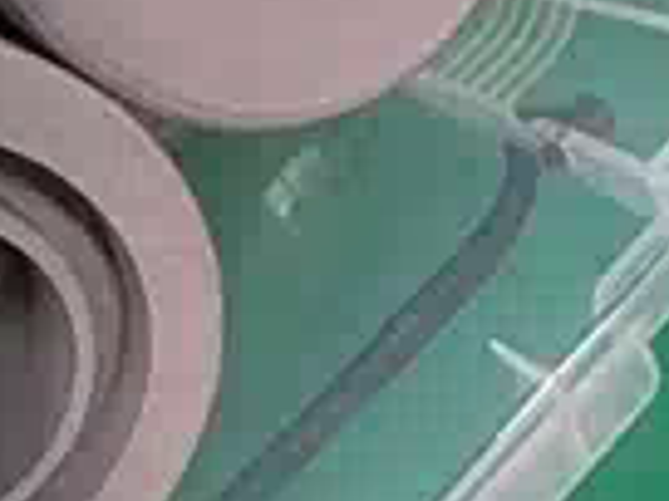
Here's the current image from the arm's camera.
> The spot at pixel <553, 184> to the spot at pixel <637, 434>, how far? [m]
0.256
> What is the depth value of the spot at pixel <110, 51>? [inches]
5.9
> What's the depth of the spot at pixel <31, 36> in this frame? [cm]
14.8
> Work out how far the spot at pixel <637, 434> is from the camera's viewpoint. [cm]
43.6
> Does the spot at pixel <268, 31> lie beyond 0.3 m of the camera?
No.
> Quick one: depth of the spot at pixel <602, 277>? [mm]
187
